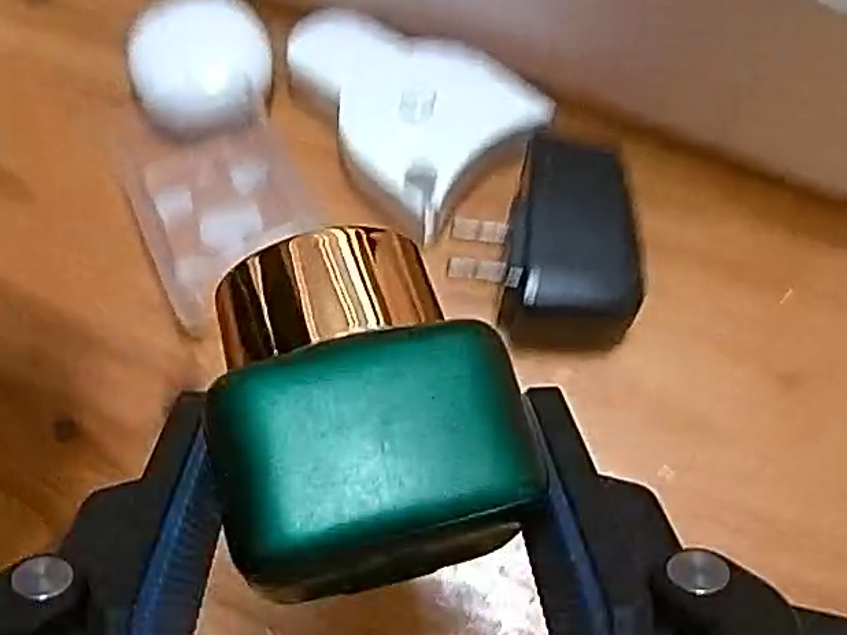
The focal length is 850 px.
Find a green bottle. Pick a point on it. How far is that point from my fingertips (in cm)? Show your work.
Where the fingertips would meet: at (379, 427), depth ≈ 12.9 cm
Green bottle: at (370, 428), depth ≈ 8.9 cm
Ahead = object depth − fingertip depth = 8.9 − 12.9 = -4.0 cm
Right of the fingertips ≈ -0.1 cm
Down from the fingertips ≈ -1.1 cm
Distance = √(ahead² + right² + down²) = √((-4.0)² + (-0.1)² + (-1.1)²) = 4.1 cm
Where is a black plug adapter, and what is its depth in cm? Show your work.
Pixel: (568, 268)
Opposite edges: (514, 201), (638, 311)
Size in the image = √((638 − 514)² + (311 − 201)²) = 166 px
Actual size ≈ 4.4 cm
Depth = focal length × actual size / size in the image = 850 × 4.4 / 166 = 22.5 cm
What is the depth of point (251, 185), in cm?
25.8
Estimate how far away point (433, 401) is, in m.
0.09
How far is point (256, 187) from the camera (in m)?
0.26
